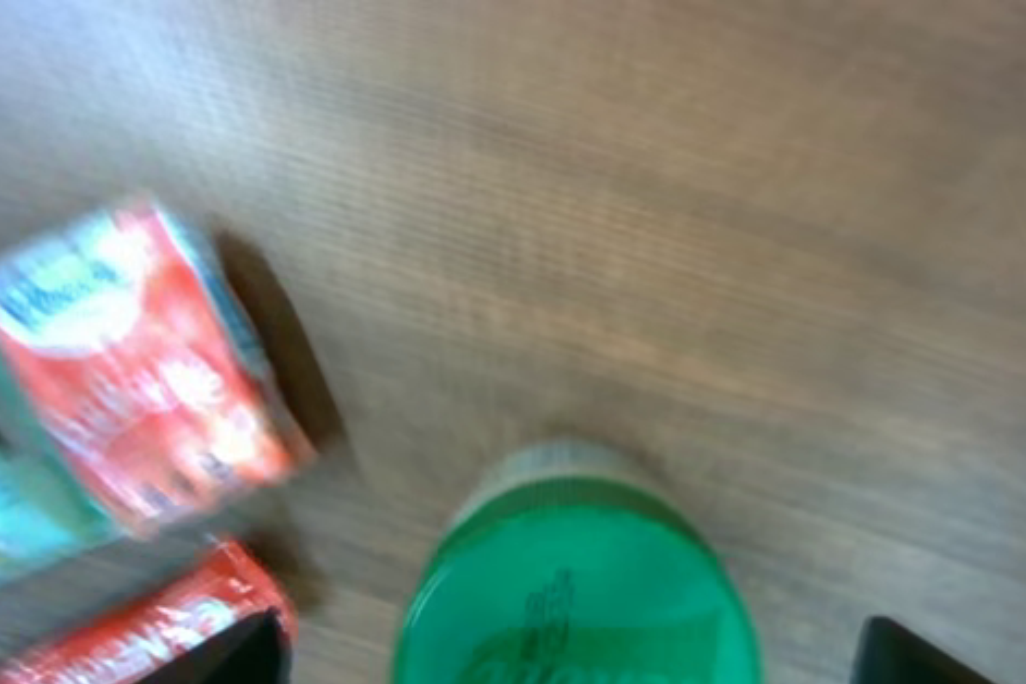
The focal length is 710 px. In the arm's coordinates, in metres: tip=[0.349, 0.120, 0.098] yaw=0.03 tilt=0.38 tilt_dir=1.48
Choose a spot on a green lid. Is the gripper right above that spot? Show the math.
Green lid: at (580, 667)
Where the gripper would land: (563, 595)
Offset right in the picture ~ 0.003 m
Offset up in the picture ~ -0.013 m
Picture right, in the arm's axes = (cos(yaw), sin(yaw)) = (cos(0.03), sin(0.03)) = (1.000, 0.030)
Picture up, in the arm's axes = (-sin(yaw), cos(yaw)) = (-0.030, 1.000)
Move = offset right * picture right + offset up * picture up = 0.003 * (1.000, 0.030) + (-0.013) * (-0.030, 1.000) = (0.003, -0.013) m
Goal = tip + move = (0.349, 0.120) + (0.003, -0.013) = (0.352, 0.107) m
Length of the move = sqrt(0.003**2 + (-0.013)**2) = 0.013 m
Lined up (within 0.02 m)? 0.013 < 0.02, so yes
